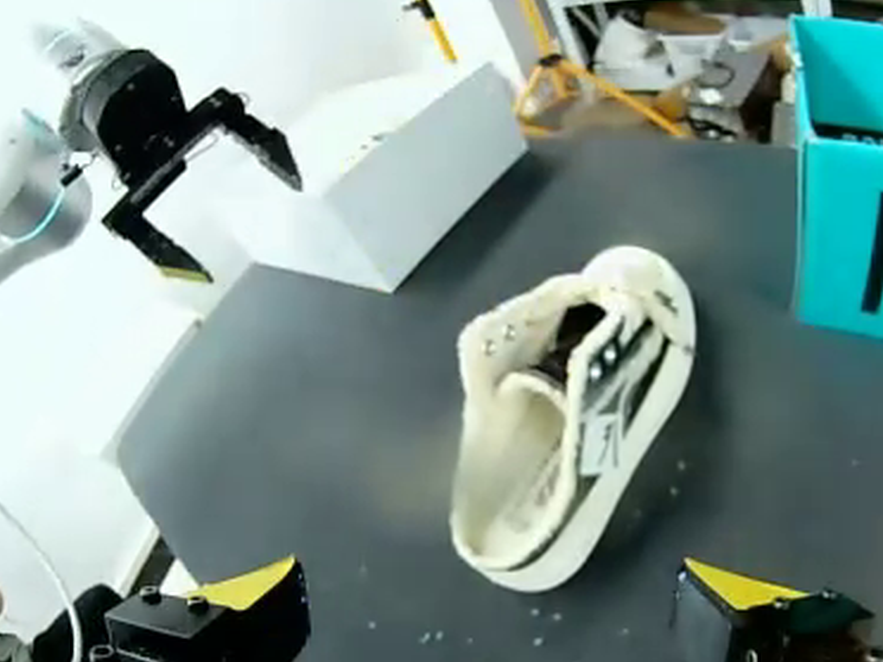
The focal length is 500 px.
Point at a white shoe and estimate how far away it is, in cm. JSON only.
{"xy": [577, 366], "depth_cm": 25.6}
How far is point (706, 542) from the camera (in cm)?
26.9
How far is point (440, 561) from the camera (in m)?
0.328
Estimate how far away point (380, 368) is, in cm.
46.6
